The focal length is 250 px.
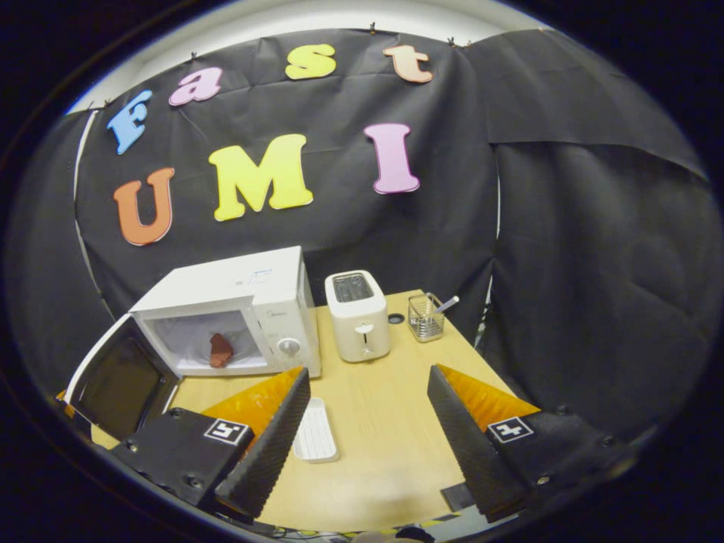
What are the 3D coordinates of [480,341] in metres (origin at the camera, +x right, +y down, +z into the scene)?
(0.641, 0.422, 1.132)

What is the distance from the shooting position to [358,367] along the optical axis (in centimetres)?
51.1

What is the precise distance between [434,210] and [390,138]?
1.113ft

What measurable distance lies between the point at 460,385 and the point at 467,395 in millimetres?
11

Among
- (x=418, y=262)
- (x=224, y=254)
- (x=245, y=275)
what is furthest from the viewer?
(x=418, y=262)

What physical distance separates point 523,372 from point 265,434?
117.6 cm

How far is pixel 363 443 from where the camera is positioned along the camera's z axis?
1.040ft

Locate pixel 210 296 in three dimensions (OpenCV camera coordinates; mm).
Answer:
(-292, 52, 397)

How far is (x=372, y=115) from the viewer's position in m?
0.694

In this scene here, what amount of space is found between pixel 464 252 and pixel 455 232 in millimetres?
104

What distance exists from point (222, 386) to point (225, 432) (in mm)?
535

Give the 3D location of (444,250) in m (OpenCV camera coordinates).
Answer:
(0.320, -0.096, 0.892)

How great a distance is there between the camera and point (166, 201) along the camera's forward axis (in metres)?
0.607

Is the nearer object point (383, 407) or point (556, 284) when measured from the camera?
point (383, 407)

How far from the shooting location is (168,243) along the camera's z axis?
2.149 feet

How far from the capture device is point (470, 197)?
0.822 meters

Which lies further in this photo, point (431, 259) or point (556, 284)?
point (431, 259)

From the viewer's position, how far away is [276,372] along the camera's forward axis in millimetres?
497

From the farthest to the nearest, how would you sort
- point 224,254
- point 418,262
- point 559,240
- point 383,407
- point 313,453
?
1. point 418,262
2. point 224,254
3. point 559,240
4. point 383,407
5. point 313,453

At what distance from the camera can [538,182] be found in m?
0.611

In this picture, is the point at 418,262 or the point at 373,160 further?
the point at 418,262

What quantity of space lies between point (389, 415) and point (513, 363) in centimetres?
86.6

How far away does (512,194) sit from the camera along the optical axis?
0.745 m
